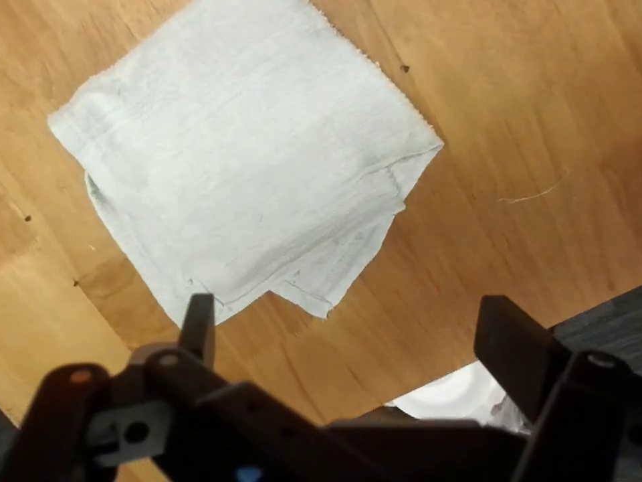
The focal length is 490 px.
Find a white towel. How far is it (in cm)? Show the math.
Location: (254, 146)
Endpoints: (156, 31), (349, 286)
Apparent span = sqrt((349 - 156)**2 + (286 - 31)**2) = 320 px
Physical span ~ 23.1 cm
Distance from the camera = focal length * physical span / apparent span = 490 * 23.1 / 320 = 35.4 cm
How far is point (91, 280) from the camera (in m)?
0.414
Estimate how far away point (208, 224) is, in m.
0.365
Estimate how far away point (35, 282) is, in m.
0.421
